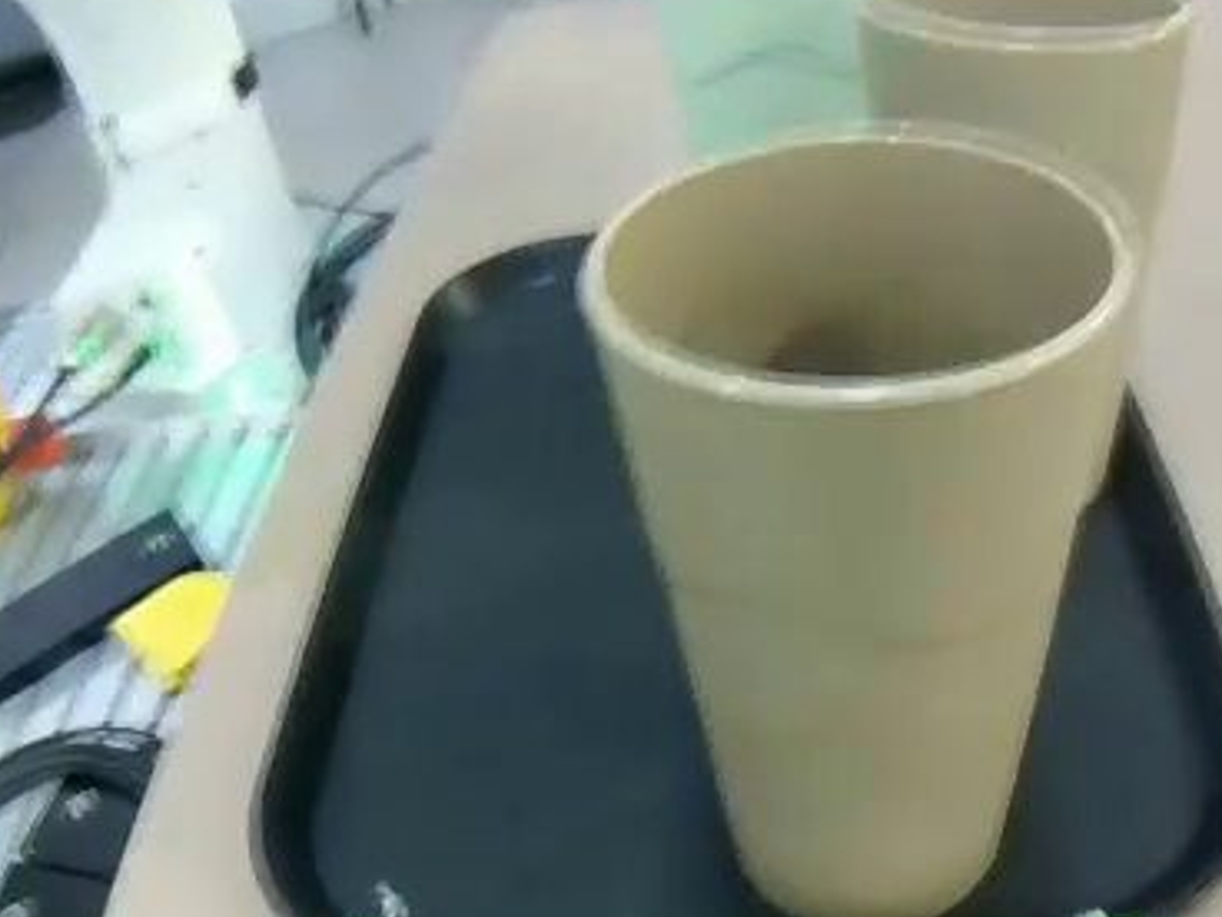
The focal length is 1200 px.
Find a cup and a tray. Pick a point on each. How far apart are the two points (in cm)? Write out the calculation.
Cup: at (858, 323), depth: about 23.2 cm
Tray: at (489, 752), depth: about 32.4 cm
Offset in the image plane: about 13.1 cm
Depth offset = 32.4 - 23.2 = 9.2 cm
Total distance = sqrt(offset in the image plane^2 + depth offset^2) = sqrt(13.1^2 + 9.2^2) = 16.0 cm
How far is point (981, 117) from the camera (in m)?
0.257
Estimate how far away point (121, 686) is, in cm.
56.3
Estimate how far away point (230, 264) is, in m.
0.698
